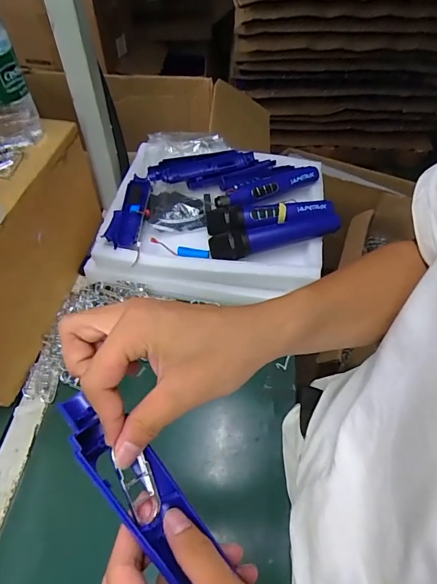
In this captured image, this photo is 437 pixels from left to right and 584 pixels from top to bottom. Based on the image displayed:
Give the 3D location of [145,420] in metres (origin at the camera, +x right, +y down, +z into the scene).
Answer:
(-0.043, 0.076, 0.226)

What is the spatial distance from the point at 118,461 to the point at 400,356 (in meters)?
0.21

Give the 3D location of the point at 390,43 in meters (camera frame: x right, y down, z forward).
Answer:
(0.775, -1.117, 1.730)

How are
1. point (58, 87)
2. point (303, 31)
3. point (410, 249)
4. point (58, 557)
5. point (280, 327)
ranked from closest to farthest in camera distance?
point (280, 327) < point (410, 249) < point (58, 557) < point (58, 87) < point (303, 31)

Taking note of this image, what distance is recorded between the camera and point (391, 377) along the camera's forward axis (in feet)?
0.97

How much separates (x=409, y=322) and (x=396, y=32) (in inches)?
75.74

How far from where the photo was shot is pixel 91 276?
2.136 feet

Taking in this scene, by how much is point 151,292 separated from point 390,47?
70.92 inches

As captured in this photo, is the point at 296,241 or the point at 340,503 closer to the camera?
the point at 340,503

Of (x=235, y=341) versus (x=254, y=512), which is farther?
(x=254, y=512)

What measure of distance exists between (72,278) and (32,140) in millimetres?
227

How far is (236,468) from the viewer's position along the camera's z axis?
49.4 centimetres

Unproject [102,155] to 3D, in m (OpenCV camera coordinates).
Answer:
(-0.210, -0.247, 0.696)

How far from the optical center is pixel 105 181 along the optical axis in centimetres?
72.9

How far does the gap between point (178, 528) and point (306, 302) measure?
0.520 ft

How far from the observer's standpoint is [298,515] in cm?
34.3

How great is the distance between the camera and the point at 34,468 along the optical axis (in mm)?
491

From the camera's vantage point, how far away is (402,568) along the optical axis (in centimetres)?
25.5

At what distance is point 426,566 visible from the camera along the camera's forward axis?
0.23 m

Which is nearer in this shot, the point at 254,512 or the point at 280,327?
the point at 280,327

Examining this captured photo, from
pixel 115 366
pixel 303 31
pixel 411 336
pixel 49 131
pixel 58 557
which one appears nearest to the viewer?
pixel 115 366

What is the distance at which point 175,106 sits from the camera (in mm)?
1384

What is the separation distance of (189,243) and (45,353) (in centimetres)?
28.2
